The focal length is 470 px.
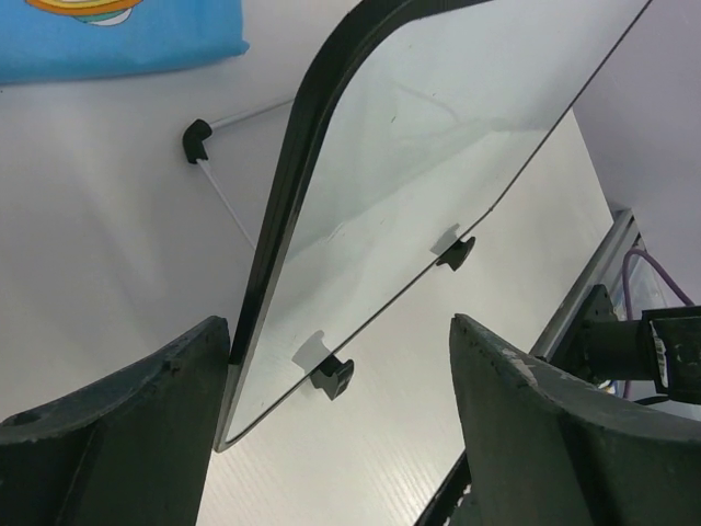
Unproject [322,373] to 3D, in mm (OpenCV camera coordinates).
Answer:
(-16, 62, 268)

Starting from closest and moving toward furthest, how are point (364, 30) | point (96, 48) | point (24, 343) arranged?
point (364, 30) < point (24, 343) < point (96, 48)

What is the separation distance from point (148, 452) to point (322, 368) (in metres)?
0.187

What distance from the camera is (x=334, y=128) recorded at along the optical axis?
0.093m

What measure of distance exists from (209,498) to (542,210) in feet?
1.461

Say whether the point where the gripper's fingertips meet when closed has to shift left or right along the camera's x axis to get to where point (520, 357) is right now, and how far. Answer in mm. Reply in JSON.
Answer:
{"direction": "right", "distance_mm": 42}

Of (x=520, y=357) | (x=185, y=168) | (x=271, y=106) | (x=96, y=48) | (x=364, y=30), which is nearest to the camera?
(x=364, y=30)

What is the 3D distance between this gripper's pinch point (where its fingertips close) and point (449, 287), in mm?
258

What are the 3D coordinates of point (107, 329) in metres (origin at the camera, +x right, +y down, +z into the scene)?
(-0.112, 0.031, 0.215)

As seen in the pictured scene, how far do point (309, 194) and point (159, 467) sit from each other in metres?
0.062

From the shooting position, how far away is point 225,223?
264mm

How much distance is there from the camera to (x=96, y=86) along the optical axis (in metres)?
0.230

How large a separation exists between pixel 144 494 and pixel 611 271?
2.188ft

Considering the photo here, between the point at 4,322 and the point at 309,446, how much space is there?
16.8 cm

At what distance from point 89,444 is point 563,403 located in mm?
73

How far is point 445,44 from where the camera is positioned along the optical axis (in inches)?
4.33

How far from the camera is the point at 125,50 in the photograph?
0.734 feet

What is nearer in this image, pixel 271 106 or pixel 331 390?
pixel 331 390

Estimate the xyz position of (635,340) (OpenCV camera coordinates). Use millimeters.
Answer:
(284, 77, 470)

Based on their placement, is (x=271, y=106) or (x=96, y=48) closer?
(x=96, y=48)

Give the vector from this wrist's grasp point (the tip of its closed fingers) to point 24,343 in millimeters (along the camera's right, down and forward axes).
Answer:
(-132, 14, 44)

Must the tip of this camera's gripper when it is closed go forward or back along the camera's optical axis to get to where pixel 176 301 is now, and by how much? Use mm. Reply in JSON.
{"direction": "forward", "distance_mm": 90}

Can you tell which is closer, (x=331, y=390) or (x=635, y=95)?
(x=331, y=390)

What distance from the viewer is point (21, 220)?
7.87 inches

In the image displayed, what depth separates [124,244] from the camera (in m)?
0.227

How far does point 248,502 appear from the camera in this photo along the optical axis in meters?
0.246

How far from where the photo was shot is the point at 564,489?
0.070 metres
